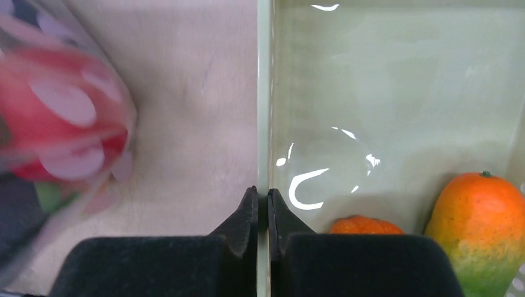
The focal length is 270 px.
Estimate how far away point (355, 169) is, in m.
0.220
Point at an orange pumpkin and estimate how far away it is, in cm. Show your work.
Location: (356, 225)
Opposite edges: (334, 224), (395, 225)
Apparent size = √((395 − 334)² + (225 − 224)²) = 61 px
Physical size ≈ 4.7 cm
Distance from the camera = focal length × physical size ÷ apparent size = 270 × 4.7 ÷ 61 = 20.8 cm
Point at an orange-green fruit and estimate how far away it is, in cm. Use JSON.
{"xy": [476, 225], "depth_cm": 17.6}
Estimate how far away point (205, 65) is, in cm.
22.2
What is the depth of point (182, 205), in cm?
26.3
